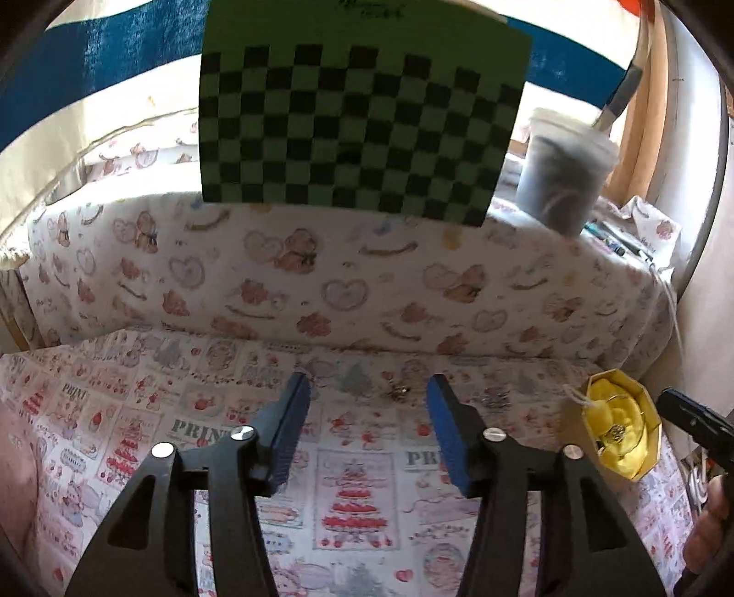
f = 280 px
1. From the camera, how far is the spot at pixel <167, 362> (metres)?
~0.203 m
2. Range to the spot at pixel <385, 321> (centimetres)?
~23.6 cm
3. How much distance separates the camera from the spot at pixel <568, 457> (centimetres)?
~5.7 cm
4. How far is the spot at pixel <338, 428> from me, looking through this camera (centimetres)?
~19.1 cm
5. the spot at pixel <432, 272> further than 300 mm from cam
No
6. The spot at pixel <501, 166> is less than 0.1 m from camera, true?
No
